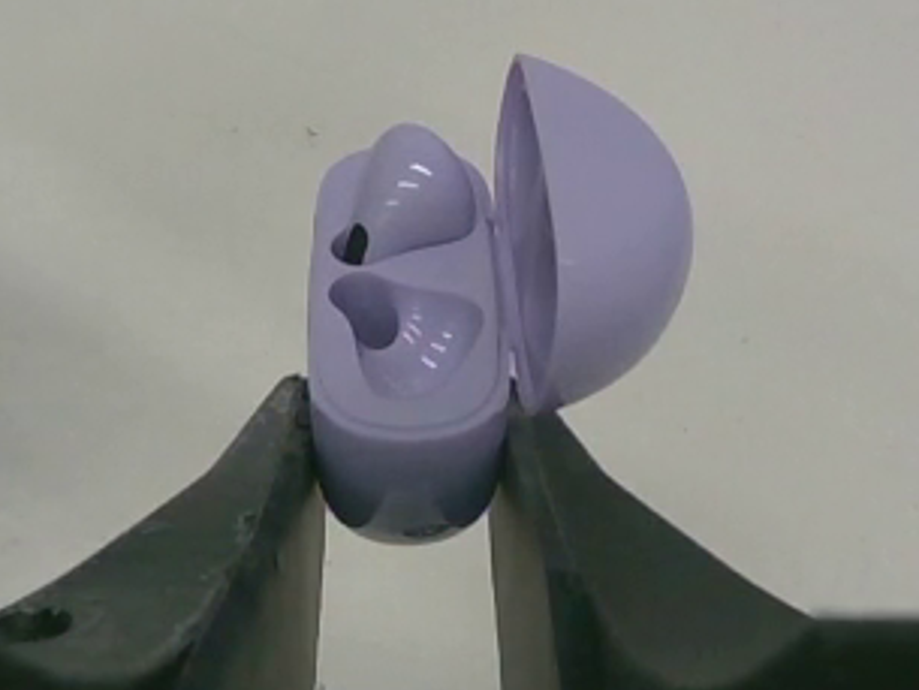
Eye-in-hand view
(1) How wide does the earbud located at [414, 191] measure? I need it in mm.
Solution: About 13 millimetres
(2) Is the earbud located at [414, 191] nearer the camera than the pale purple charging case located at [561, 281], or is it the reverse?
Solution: The pale purple charging case
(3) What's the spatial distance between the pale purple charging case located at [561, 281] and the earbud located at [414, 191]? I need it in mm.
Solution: About 30 millimetres
